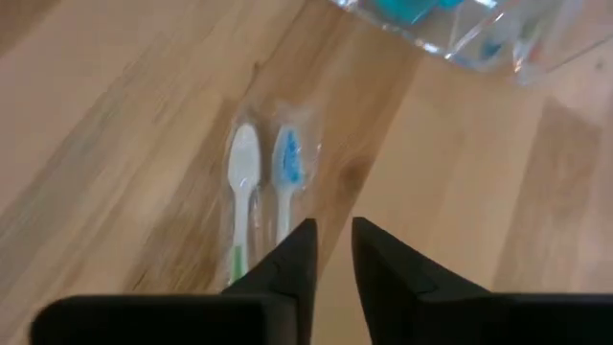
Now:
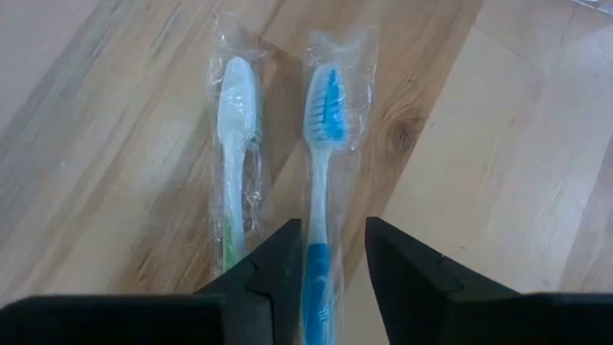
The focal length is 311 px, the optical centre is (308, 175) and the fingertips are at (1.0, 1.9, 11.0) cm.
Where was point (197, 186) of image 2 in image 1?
[186, 219]
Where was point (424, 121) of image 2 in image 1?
[370, 168]
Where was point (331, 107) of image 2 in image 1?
[290, 158]
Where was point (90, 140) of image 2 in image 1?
[101, 185]
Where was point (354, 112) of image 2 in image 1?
[307, 161]
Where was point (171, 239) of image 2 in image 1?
[163, 262]
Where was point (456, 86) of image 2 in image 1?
[394, 141]
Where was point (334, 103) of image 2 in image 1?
[292, 154]
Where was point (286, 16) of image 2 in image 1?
[258, 89]
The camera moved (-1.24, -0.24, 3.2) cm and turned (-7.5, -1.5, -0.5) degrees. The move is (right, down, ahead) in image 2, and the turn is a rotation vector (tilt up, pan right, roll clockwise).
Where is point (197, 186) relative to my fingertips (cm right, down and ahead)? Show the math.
Match in image 1: (186, 219)
Lens distortion: small
With the camera's turn undone = (186, 219) rotated by (7.5, 1.5, 0.5) degrees = (196, 177)
Disparity in y = 177 − 186 = -9 px, too small to triangulate
Depth ≈ 11.3 cm
Right of the camera = (x − centre x) × depth ÷ focal length = (197 − 308) × 11.3 ÷ 311 = -4.0 cm
Down from the camera = (y − centre y) × depth ÷ focal length = (186 − 175) × 11.3 ÷ 311 = 0.4 cm
From the fingertips = (right, down, depth) − fingertips = (-4.0, 0.4, 11.3) − (1.0, 1.9, 11.0) = (-5.0, -1.5, 0.3) cm
Would closing now pinch that exact spot? no
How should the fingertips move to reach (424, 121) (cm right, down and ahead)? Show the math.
Match in image 1: (370, 168)
Lens distortion: small
With the camera's turn undone = (370, 168) rotated by (7.5, 1.5, 0.5) degrees = (380, 127)
Disparity in x = 380 − 424 = -44 px
Pixels from centre = 380 − 308 = 72 px
Depth = (focal length × move right − pixels from centre × move ahead) ÷ disparity = (311 × (-1.24) − 72 × 3.2) ÷ (-44) = (-385.64 − 230.4) ÷ (-44) = -616.04 ÷ (-44) = 14.0 cm
Right of the camera = (x − centre x) × depth ÷ focal length = (424 − 308) × 14.0 ÷ 311 = 5.2 cm
Down from the camera = (y − centre y) × depth ÷ focal length = (121 − 175) × 14.0 ÷ 311 = -2.4 cm
From the fingertips = (right, down, depth) − fingertips = (5.2, -2.4, 14.0) − (1.0, 1.9, 11.0) = (4.2, -4.3, 3.0) cm
Would closing now pinch that exact spot? no
